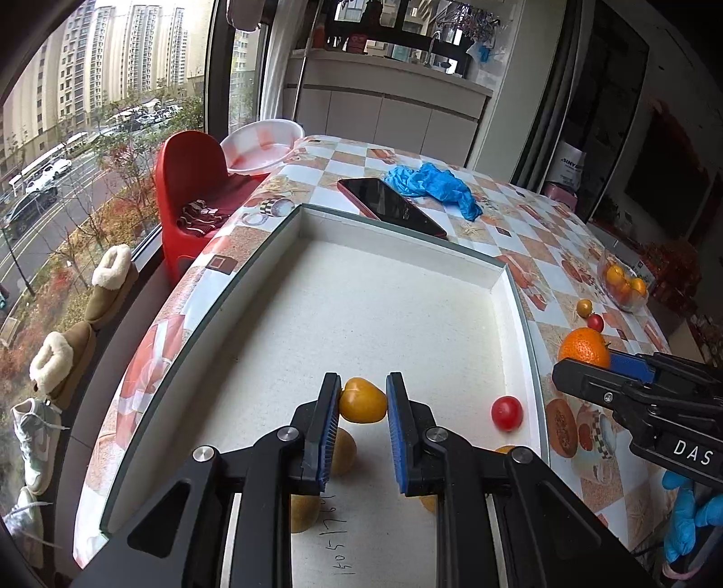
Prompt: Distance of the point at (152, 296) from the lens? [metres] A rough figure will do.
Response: 0.73 metres

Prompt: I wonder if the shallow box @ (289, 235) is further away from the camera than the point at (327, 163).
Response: no

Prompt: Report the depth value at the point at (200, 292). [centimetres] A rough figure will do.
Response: 19 centimetres

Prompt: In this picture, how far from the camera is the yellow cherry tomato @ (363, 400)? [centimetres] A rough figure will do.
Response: 10 centimetres

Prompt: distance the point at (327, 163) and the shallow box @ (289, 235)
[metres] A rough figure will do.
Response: 0.26 metres

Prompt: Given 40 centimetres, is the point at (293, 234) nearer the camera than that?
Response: yes

